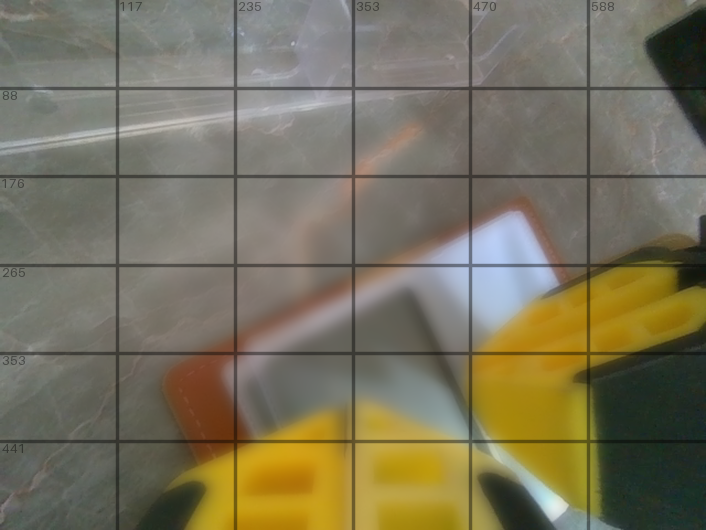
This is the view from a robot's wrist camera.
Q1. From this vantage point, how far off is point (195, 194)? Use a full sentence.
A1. From the lens, point (195, 194) is about 12.0 cm away.

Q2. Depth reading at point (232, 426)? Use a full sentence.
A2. From the lens, point (232, 426) is about 10.6 cm away.

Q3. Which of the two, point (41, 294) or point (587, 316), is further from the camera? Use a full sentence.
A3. For point (41, 294) versus point (587, 316), the deeper object is point (587, 316).

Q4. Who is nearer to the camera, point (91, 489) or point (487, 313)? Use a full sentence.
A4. The nearer to the camera, of point (91, 489) and point (487, 313), is point (91, 489).

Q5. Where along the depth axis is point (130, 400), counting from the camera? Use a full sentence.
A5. In this image, the depth of point (130, 400) is roughly 9.8 cm.

